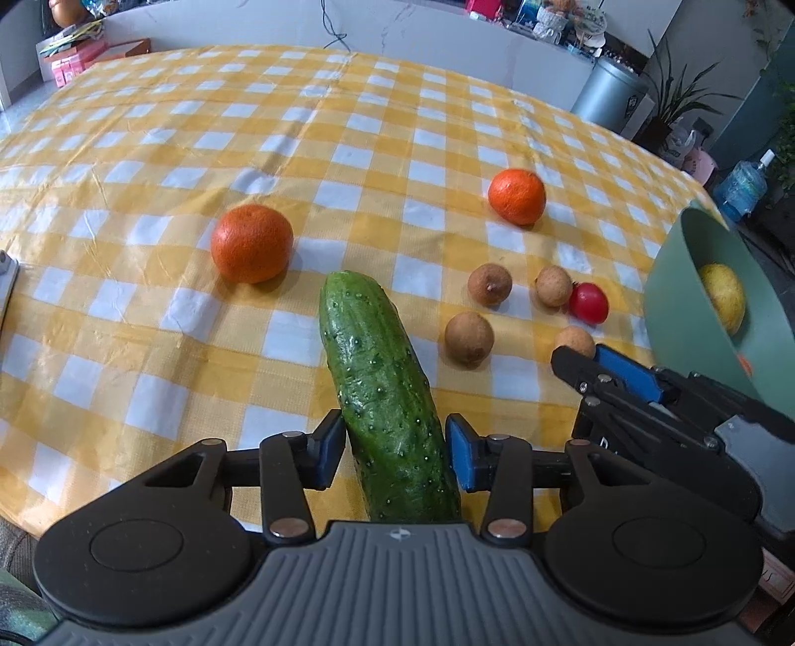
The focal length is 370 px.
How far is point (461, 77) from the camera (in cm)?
41.0
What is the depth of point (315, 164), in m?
0.259
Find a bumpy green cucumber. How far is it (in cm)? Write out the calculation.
Pixel: (385, 398)
Endpoints: (341, 411), (430, 388)
Size in the image = √((430 − 341)² + (411 − 388)²) = 92 px
Actual size ≈ 3.5 cm
Distance = focal length × actual size ÷ size in the image = 370 × 3.5 ÷ 92 = 14.1 cm
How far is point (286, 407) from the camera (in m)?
0.170
